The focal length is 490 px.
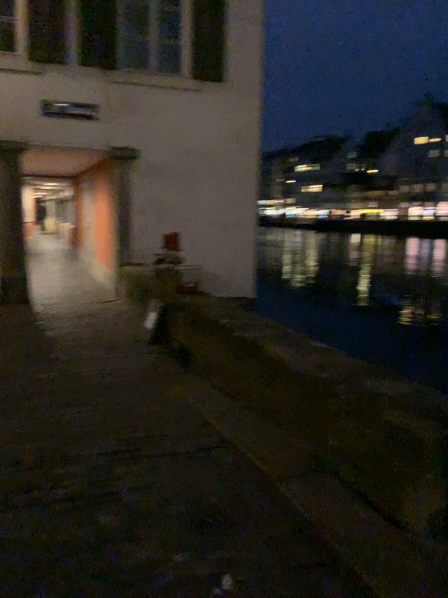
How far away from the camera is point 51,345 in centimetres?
497

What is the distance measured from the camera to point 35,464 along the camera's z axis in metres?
2.66

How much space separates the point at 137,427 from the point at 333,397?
135 cm

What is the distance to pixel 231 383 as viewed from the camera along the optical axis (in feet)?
12.8

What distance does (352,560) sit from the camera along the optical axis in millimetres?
1956

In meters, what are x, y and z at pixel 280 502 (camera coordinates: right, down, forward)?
(0.28, 1.03, 2.41)

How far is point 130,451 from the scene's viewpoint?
2.90 metres

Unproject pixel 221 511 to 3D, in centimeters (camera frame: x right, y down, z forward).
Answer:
(-1, 104, 234)

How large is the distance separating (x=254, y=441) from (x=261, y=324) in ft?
3.51

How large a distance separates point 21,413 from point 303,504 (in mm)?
2012

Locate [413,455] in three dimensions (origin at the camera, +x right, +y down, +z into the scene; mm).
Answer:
(810, 695, 2102)

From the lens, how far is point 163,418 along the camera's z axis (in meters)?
3.41

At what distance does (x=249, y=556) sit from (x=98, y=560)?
61cm

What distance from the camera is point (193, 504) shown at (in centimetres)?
238

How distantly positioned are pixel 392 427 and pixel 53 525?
5.06 feet

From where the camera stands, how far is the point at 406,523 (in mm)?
2098

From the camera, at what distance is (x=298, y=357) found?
10.1 ft
